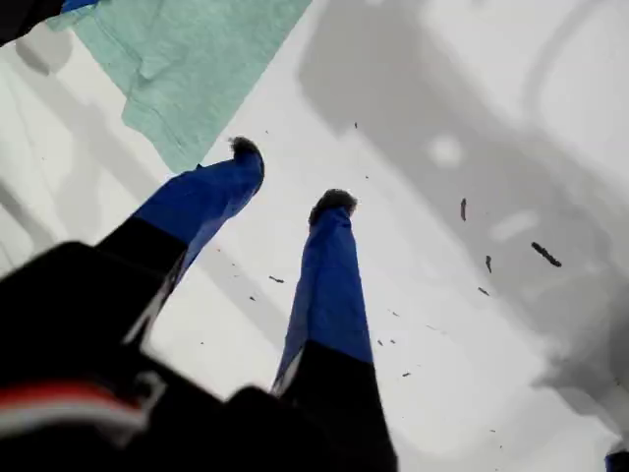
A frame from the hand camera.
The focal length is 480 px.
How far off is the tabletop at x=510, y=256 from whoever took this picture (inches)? The camera is 8.5in from the tabletop at x=510, y=256.
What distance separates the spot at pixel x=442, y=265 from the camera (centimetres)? Approximately 23.6cm.
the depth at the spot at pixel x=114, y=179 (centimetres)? I'd estimate 32.6cm.
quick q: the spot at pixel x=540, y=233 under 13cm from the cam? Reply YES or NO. NO
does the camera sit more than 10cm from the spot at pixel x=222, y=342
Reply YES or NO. YES
